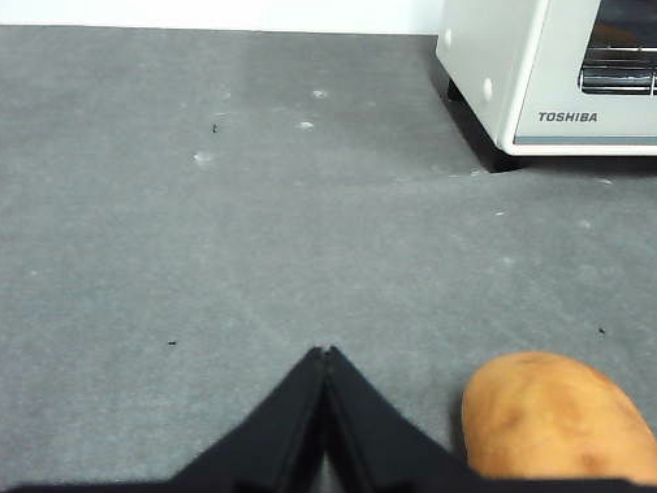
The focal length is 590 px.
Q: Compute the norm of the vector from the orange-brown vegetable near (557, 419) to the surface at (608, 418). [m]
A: Close to 0.016 m.
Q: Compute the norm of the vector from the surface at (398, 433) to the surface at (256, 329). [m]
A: Close to 0.214 m.
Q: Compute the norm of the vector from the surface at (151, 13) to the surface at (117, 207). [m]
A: Close to 0.409 m.
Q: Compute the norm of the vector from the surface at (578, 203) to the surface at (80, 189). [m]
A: Close to 0.342 m.
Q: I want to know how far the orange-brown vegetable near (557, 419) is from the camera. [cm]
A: The orange-brown vegetable near (557, 419) sits about 18.8 cm away.
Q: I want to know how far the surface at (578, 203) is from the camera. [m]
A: It's roughly 0.416 m from the lens.
